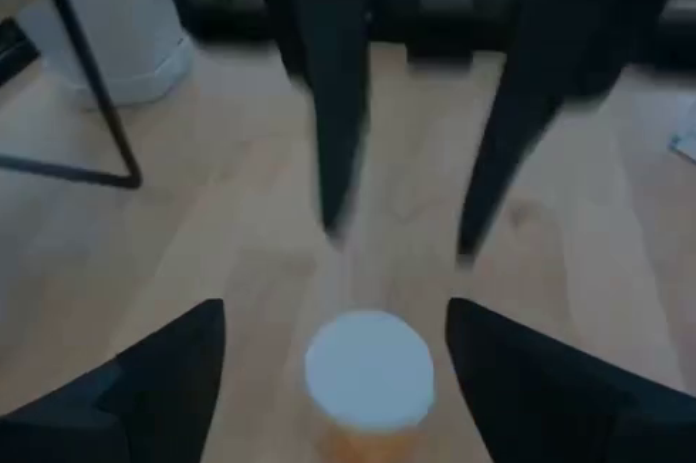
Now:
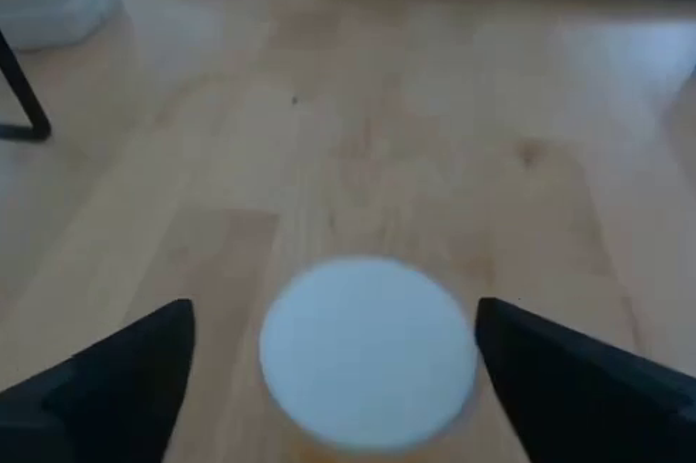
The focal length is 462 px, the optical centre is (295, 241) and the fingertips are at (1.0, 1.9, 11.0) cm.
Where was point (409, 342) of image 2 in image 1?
[394, 373]
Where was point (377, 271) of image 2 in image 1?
[381, 325]
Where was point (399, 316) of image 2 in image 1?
[390, 356]
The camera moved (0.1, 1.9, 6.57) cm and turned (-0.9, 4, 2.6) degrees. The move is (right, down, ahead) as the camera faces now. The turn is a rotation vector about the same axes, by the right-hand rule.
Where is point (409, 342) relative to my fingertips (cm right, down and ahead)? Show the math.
In image 1: (394, 373)
Lens distortion: small
Corrected for the turn = (394, 373) rotated by (0.9, -4, -2.6) degrees = (366, 360)
Parallax in x = 366 - 409 = -43 px
Pixels from centre = 366 - 295 = 71 px
Depth = (focal length * move right - pixels from centre * move ahead) / parallax = (462 * 0.1 - 71 * 6.57) / (-43) = (46.2 - 466.47) / (-43) = -420.27 / (-43) = 9.8 cm
Right of the camera = (x - centre x) * depth / focal length = (409 - 295) * 9.8 / 462 = 2.4 cm
Down from the camera = (y - centre y) * depth / focal length = (342 - 241) * 9.8 / 462 = 2.1 cm
From the fingertips = (right, down, depth) - fingertips = (2.4, 2.1, 9.8) - (1.0, 1.9, 11.0) = (1.4, 0.2, -1.2) cm
Between the fingers? yes
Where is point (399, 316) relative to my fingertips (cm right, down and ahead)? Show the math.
In image 1: (390, 356)
Lens distortion: small
Corrected for the turn = (390, 356) rotated by (0.9, -4, -2.6) degrees = (361, 343)
Parallax in x = 361 - 399 = -38 px
Pixels from centre = 361 - 295 = 66 px
Depth = (focal length * move right - pixels from centre * move ahead) / parallax = (462 * 0.1 - 66 * 6.57) / (-38) = (46.2 - 433.62) / (-38) = -387.42 / (-38) = 10.2 cm
Right of the camera = (x - centre x) * depth / focal length = (399 - 295) * 10.2 / 462 = 2.3 cm
Down from the camera = (y - centre y) * depth / focal length = (316 - 241) * 10.2 / 462 = 1.7 cm
From the fingertips = (right, down, depth) - fingertips = (2.3, 1.7, 10.2) - (1.0, 1.9, 11.0) = (1.3, -0.2, -0.8) cm
Between the fingers? yes
